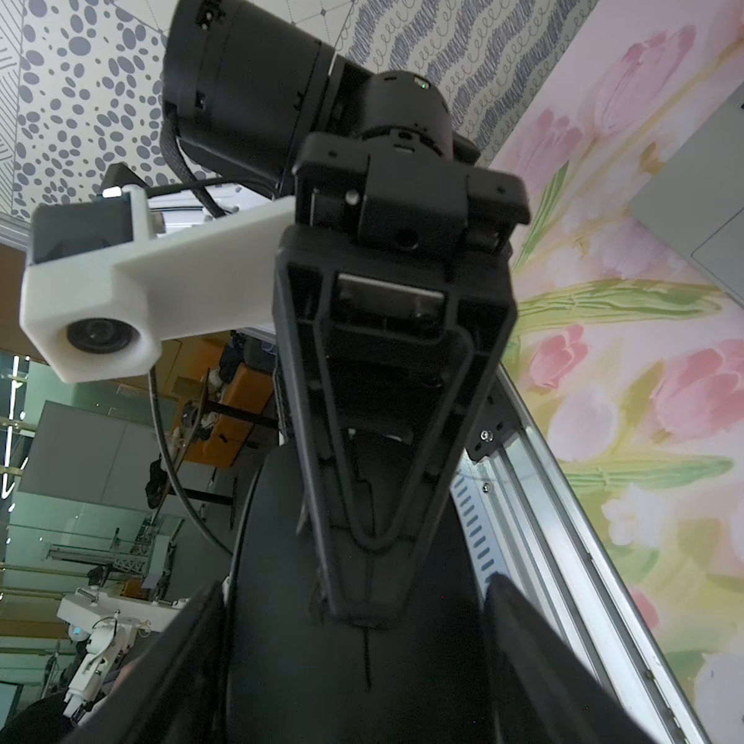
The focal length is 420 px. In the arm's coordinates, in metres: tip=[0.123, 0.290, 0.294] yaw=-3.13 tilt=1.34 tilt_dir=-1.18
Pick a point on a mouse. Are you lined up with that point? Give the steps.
Mouse: pixel (342, 682)
Spot straight below the gripper: (354, 601)
Error right in the picture ≈ 0.004 m
Error up in the picture ≈ -0.015 m
Picture right, in the arm's axes = (cos(yaw), sin(yaw)) = (cos(-3.13), sin(-3.13)) = (-1.000, -0.012)
Picture up, in the arm's axes = (-sin(yaw), cos(yaw)) = (0.012, -1.000)
Move = error right * picture right + error up * picture up = 0.004 * (-1.000, -0.012) + (-0.015) * (0.012, -1.000) = (-0.004, 0.015) m
Target = tip + move = (0.123, 0.290) + (-0.004, 0.015) = (0.119, 0.305) m
Distance to move = sqrt((-0.004)^2 + 0.015^2) = 0.016 m
Lined up (within 0.02 m)? 0.016 < 0.02, so yes
